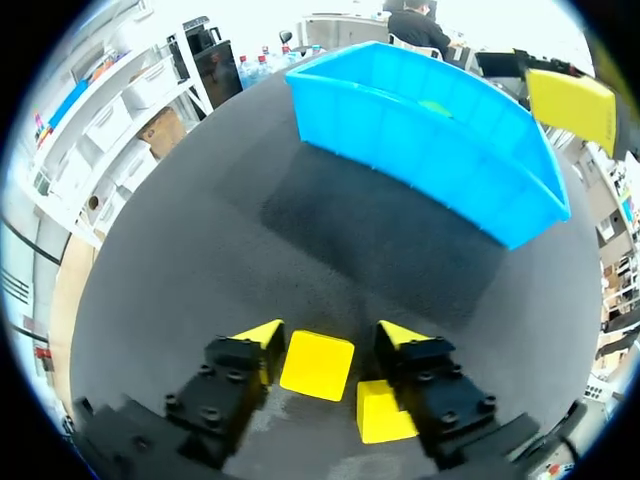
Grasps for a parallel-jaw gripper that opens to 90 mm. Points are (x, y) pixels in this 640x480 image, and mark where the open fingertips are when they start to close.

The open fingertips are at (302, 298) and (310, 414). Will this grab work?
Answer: Yes

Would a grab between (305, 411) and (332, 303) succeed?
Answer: Yes

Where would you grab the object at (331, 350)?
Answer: [[283, 348], [355, 368]]

